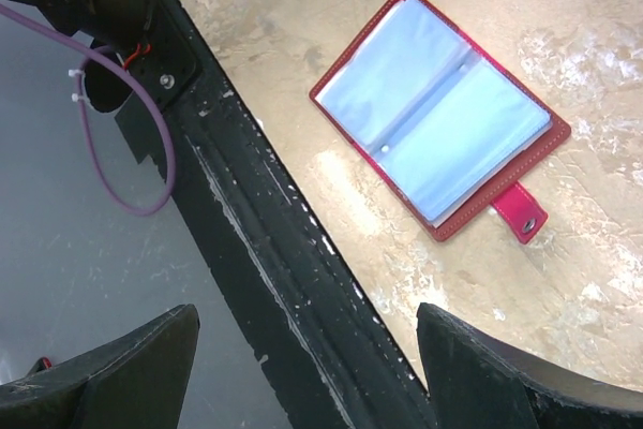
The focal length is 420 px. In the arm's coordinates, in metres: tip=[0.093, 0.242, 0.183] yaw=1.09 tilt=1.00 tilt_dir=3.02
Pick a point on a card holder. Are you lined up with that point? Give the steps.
Card holder: pixel (446, 124)
Going straight down, the gripper lands at: (423, 294)
Gap right in the picture: about 0.021 m
Gap up in the picture: about 0.114 m
Picture right, in the arm's axes = (cos(yaw), sin(yaw)) = (cos(1.09), sin(1.09)) = (0.462, 0.887)
Picture up, in the arm's axes = (-sin(yaw), cos(yaw)) = (-0.887, 0.462)
Move = gap right * picture right + gap up * picture up = 0.021 * (0.462, 0.887) + 0.114 * (-0.887, 0.462) = (-0.091, 0.071) m
Goal = tip + move = (0.093, 0.242) + (-0.091, 0.071) = (0.002, 0.313) m
Distance to move = sqrt((-0.091)^2 + 0.071^2) = 0.115 m
Lined up (within 0.02 m)? 0.115 >= 0.02, so no
